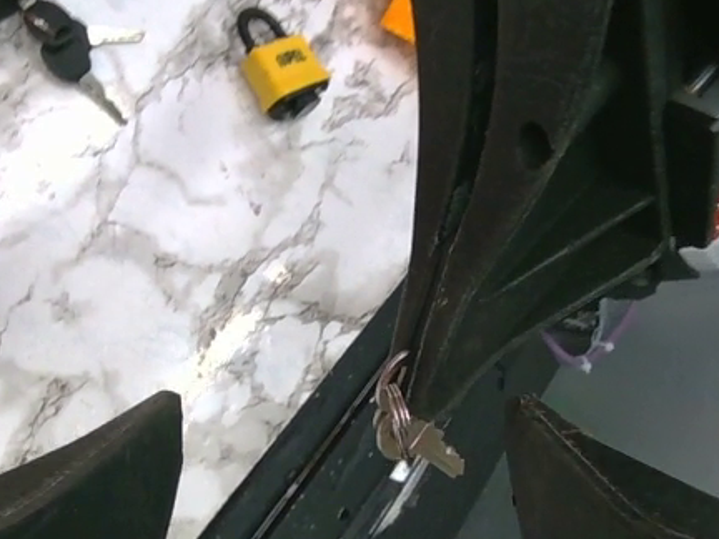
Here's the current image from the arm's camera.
Question: The marble sits toward which compass direction, west or east, if this photo was taken with the camera level and looking north?
Answer: west

Question: Suppose the marble gets flicked horizontally so it crosses the whole picture before leaving. Does it go right or left?
Answer: right

